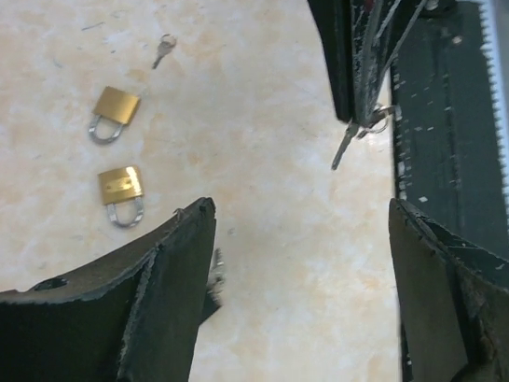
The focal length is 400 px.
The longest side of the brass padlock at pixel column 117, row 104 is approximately 6 cm.
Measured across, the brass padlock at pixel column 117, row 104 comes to 4 cm.
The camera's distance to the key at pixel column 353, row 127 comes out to 18 cm.
